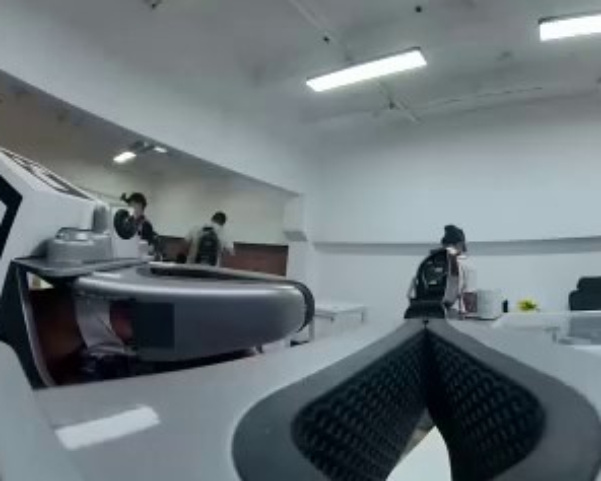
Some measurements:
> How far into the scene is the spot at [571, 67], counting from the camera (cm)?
182.3 cm
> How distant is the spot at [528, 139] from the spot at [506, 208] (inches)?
32.9 in
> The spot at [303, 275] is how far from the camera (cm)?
445.9 cm
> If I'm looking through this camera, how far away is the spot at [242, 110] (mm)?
3646 mm
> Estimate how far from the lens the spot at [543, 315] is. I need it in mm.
728 mm
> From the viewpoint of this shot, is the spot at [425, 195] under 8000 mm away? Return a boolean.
true
